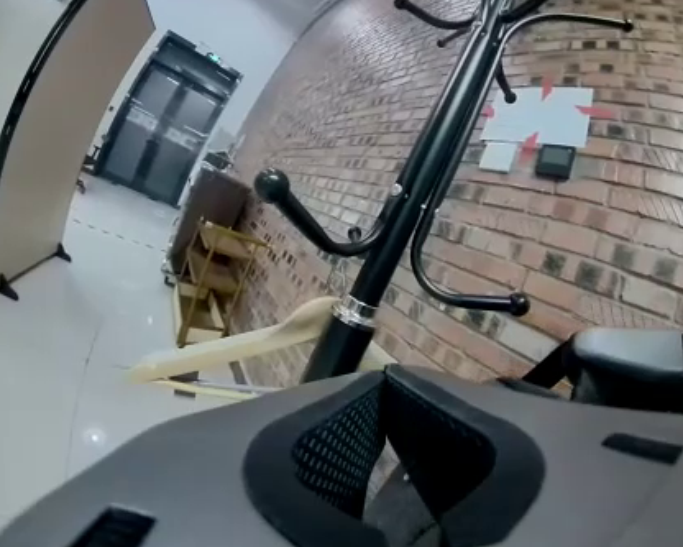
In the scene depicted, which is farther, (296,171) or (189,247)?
(189,247)

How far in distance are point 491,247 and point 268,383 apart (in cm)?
105.6

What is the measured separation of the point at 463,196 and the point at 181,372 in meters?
0.683

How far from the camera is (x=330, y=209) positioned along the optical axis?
41.15 inches

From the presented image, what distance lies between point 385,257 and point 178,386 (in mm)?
280

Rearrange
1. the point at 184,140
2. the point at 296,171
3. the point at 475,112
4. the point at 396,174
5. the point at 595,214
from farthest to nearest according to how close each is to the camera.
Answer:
the point at 184,140 > the point at 296,171 > the point at 396,174 > the point at 595,214 > the point at 475,112

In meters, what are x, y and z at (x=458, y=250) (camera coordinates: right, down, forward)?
(0.293, -0.055, 0.573)

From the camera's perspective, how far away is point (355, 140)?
1051mm

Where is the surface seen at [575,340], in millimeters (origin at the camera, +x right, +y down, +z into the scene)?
(150, 48, 118)

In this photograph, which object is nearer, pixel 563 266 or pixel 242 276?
pixel 563 266

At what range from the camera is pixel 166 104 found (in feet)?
10.579

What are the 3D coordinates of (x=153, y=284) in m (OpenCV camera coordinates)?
(-1.532, 0.116, 1.832)

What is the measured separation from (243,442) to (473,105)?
0.307 metres

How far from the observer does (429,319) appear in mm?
597

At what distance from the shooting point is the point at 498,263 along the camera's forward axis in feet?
1.612

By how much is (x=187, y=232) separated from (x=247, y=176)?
0.932m

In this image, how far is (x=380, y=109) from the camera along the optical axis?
0.973m

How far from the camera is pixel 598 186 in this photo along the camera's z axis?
1.099 feet

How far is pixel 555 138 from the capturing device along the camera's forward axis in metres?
0.412

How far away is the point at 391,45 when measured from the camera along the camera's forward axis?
1.076m

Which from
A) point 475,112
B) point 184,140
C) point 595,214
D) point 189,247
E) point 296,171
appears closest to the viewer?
point 475,112

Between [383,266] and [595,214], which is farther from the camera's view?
[595,214]

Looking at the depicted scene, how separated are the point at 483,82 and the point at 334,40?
2.723 meters
